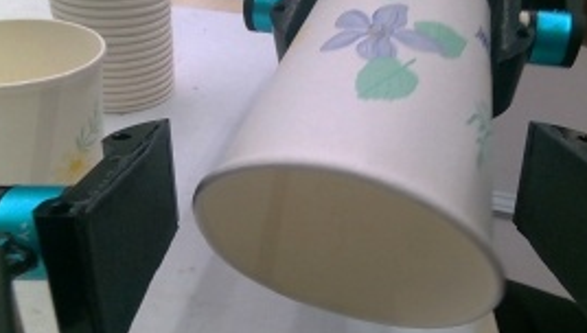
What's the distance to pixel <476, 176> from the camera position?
~9 cm
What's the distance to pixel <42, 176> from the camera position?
~20 cm
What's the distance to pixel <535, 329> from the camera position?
~31 cm
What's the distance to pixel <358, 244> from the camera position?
~9 cm
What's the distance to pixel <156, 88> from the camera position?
~32 cm
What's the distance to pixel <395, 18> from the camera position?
~11 cm
